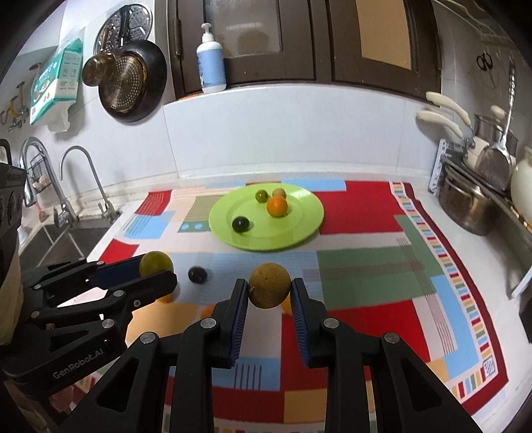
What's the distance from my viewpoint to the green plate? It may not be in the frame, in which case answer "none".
338 mm.
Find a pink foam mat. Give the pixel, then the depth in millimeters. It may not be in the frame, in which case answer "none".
none
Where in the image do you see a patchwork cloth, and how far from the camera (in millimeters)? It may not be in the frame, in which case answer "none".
column 366, row 206, 409 mm
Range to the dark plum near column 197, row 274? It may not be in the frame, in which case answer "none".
272 mm.
